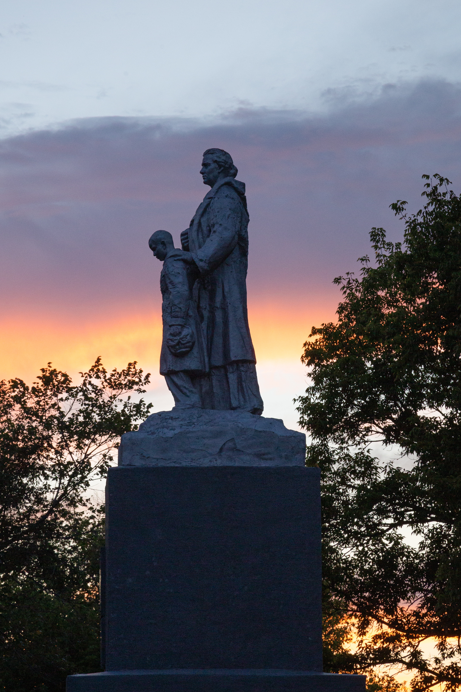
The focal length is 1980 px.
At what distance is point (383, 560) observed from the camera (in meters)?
41.1

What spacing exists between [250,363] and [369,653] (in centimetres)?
2731

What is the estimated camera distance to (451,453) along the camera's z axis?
3428 cm

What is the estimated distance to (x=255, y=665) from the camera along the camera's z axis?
11964 mm

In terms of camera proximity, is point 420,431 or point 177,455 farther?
point 420,431

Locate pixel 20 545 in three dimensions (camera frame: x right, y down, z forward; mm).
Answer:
(-3704, 3526, 34994)

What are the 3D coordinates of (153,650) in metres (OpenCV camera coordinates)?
(-0.47, 1.84, 11.99)

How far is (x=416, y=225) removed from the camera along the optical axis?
128 feet

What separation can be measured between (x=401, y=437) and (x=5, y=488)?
9.88m

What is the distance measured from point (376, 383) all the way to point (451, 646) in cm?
688

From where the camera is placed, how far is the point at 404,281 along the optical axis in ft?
135

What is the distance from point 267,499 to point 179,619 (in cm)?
95

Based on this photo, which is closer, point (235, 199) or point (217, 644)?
point (217, 644)

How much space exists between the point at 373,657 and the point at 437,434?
6888mm

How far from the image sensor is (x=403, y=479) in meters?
40.8

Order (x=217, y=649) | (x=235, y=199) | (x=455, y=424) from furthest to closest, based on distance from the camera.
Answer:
1. (x=455, y=424)
2. (x=235, y=199)
3. (x=217, y=649)

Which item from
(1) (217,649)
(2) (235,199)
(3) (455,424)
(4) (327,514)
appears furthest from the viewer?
(4) (327,514)

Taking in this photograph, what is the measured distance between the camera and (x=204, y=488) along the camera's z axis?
12.4 metres

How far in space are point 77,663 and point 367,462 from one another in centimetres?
873

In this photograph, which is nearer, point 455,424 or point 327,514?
point 455,424

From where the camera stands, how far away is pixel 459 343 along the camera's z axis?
32689 millimetres

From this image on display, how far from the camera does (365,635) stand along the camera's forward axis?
42090mm

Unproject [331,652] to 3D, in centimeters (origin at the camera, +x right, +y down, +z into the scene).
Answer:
(234, 711, 4607)
